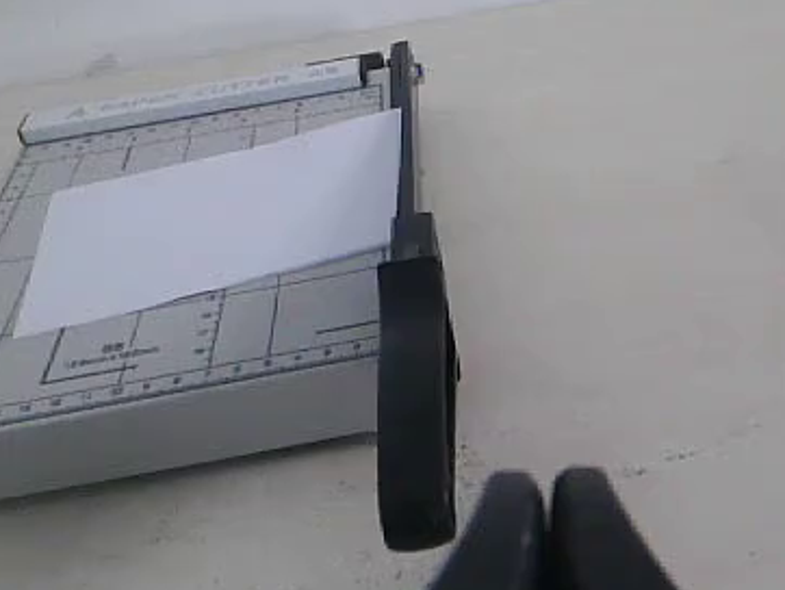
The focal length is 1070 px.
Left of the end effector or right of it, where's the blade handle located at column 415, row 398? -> Should be left.
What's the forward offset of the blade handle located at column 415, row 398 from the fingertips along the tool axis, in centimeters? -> 15.1 centimeters along the approach axis.
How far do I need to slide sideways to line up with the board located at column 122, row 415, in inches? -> I'd say 5.4 inches to the left.
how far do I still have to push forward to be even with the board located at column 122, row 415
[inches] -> Approximately 8.3 inches.
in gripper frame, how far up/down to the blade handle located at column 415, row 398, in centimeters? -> You'd move 6.1 centimeters down.
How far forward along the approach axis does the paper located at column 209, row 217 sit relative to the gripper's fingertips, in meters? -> The paper located at column 209, row 217: 0.318 meters.
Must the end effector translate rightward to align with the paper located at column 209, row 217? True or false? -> false
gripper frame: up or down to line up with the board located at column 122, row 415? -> To aim directly at the board located at column 122, row 415, the end effector must shift, in its own frame, down.
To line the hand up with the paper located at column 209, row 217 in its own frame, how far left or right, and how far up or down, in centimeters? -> Shift 13.6 centimeters to the left and 6.5 centimeters down.
